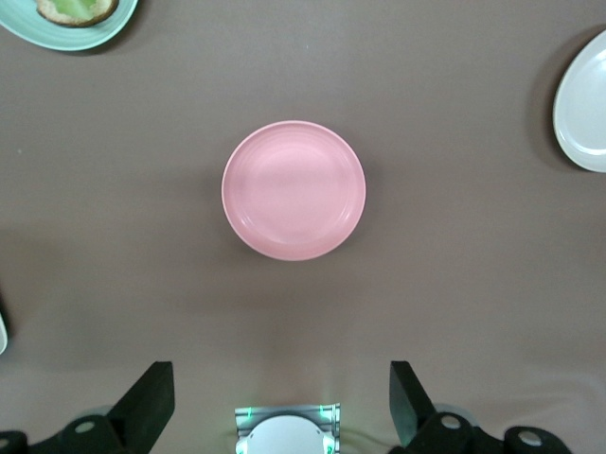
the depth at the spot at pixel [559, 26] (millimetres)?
468
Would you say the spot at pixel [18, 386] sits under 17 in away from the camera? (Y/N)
N.
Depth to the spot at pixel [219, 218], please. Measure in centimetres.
53.7
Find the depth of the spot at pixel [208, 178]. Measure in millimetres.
515
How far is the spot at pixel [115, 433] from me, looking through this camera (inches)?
4.1
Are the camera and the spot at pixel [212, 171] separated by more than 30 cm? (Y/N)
Y.
